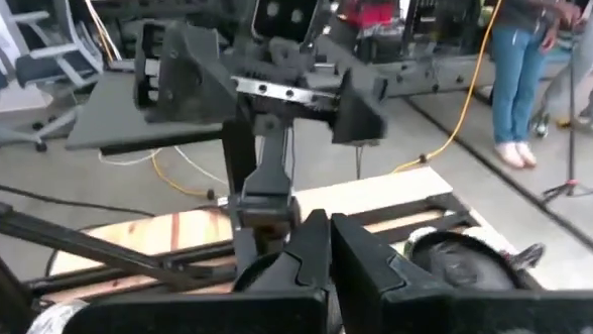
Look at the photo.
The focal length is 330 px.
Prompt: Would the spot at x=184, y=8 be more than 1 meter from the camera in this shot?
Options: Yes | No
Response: Yes

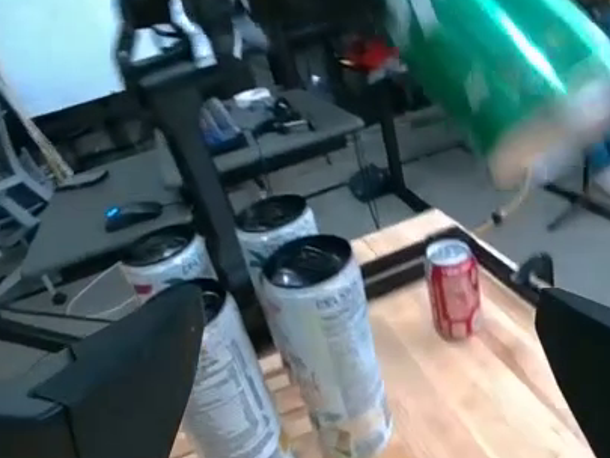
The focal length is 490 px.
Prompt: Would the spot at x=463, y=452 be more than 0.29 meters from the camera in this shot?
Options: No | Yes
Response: Yes

